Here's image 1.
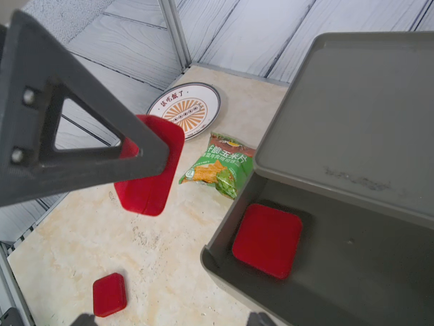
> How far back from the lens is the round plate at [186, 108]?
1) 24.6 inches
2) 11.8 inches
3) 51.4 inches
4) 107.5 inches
1
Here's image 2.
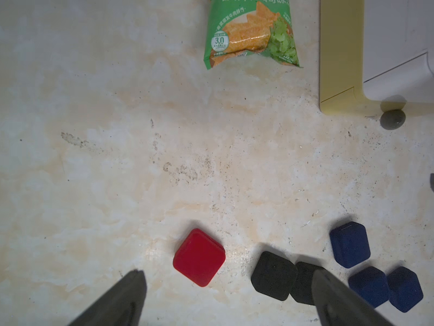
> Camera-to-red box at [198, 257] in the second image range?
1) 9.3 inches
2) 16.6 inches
1
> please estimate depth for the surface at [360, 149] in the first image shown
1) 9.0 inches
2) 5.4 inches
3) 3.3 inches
1
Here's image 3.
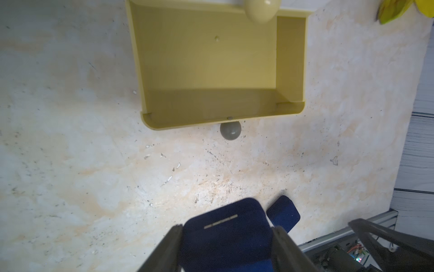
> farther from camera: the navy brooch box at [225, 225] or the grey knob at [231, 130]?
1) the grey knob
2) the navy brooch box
1
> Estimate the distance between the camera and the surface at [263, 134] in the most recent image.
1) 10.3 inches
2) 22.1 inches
1
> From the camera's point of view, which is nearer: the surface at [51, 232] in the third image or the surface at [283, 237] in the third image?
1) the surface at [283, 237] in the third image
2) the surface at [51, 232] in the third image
1
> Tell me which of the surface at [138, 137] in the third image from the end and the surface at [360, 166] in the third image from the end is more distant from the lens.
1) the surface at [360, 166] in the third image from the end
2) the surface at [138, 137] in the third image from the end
1
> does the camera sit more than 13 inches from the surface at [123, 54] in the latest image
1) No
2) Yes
1
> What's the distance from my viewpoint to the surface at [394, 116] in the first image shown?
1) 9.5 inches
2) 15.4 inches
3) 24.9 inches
1
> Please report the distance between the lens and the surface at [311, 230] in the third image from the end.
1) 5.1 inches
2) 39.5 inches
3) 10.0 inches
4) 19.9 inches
3
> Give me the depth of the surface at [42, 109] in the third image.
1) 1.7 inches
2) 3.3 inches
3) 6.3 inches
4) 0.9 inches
3
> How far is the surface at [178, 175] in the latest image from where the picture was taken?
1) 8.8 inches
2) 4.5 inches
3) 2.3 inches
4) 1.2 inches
1
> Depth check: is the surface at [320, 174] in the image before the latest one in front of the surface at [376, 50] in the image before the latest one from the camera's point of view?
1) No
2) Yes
1
